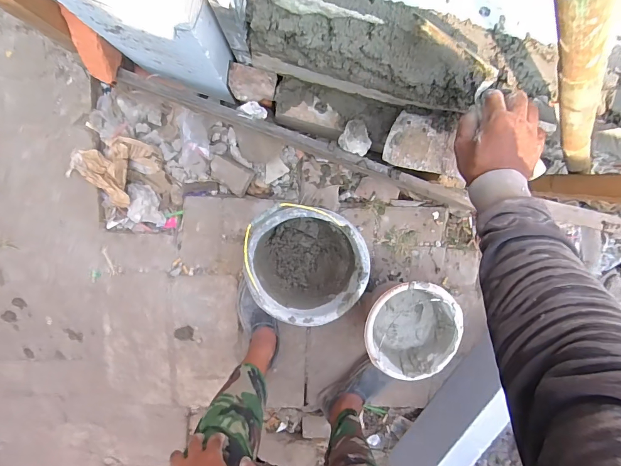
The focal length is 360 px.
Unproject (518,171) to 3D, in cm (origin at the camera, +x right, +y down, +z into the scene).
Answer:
(26.5, -7.8, 46.3)

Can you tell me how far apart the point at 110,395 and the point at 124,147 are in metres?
0.722

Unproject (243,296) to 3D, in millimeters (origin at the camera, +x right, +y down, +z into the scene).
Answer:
(-184, 176, 1005)

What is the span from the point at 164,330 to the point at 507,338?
0.935 meters

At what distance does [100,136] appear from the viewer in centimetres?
96.6

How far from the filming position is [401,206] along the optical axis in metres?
1.037

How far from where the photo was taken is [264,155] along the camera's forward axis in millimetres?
938

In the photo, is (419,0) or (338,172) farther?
(338,172)

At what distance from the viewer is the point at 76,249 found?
1000 mm

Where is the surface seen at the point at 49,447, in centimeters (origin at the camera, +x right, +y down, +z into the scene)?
(-76.6, 62.9, 106.6)

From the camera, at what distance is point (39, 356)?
1030 millimetres

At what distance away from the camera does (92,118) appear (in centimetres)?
92.5

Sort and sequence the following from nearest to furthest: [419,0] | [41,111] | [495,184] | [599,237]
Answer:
[495,184], [419,0], [41,111], [599,237]

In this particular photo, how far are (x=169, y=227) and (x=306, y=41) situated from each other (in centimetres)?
68.6

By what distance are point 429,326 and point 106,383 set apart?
95.1cm

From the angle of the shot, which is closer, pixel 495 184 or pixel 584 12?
pixel 584 12

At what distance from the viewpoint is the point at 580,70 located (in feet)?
0.970

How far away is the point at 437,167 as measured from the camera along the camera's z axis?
2.402ft

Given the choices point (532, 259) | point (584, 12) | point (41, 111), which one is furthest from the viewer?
point (41, 111)

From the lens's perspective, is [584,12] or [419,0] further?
[419,0]

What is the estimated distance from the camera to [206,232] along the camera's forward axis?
1003 millimetres

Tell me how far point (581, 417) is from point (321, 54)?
1.763ft

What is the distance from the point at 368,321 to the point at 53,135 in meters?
0.939
